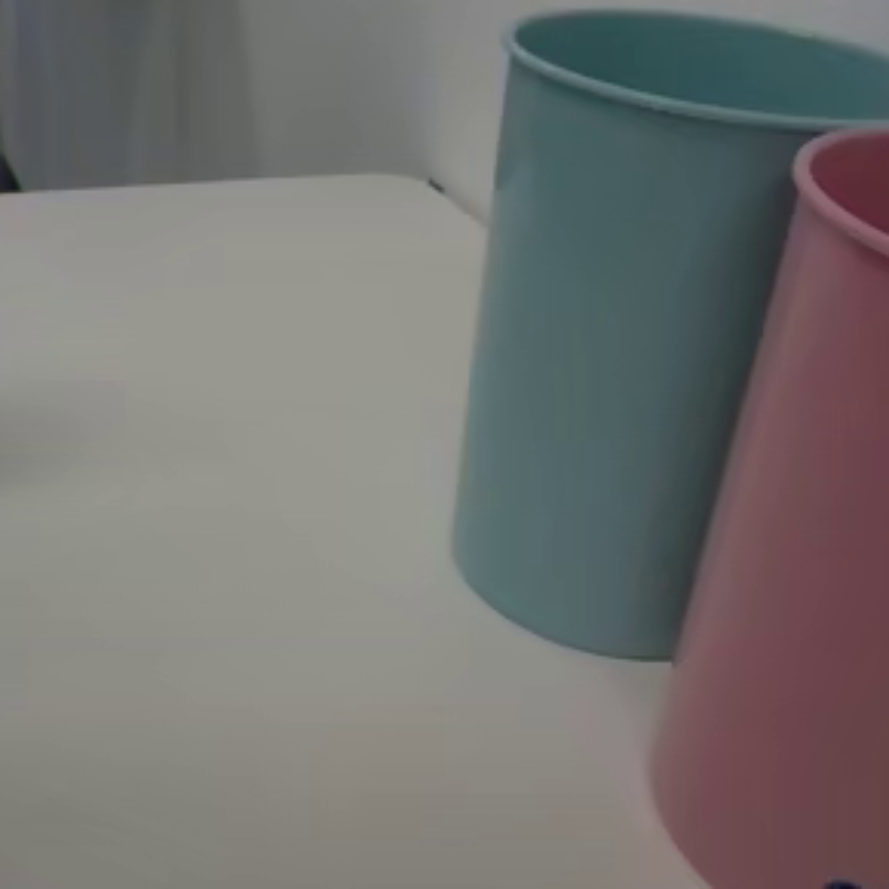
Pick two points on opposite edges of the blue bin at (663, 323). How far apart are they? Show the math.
True size ≈ 26.0 cm
Edges: (466, 581), (759, 25)
Size in the image = √((759 − 466)² + (581 − 25)²) = 628 px
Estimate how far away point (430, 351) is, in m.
0.726
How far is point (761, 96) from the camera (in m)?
0.497
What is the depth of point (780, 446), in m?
0.337
